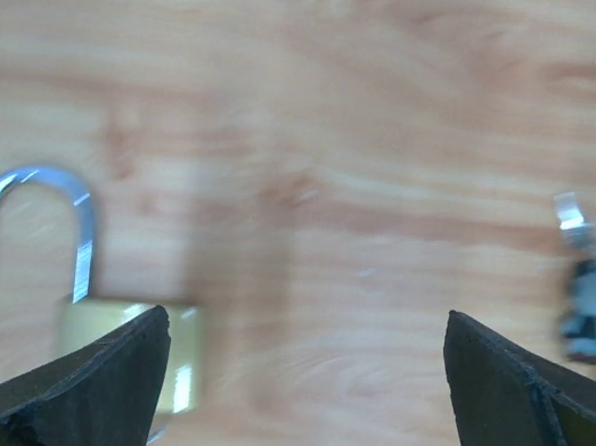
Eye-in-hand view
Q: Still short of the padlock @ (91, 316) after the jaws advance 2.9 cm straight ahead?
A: yep
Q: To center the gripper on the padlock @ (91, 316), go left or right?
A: left
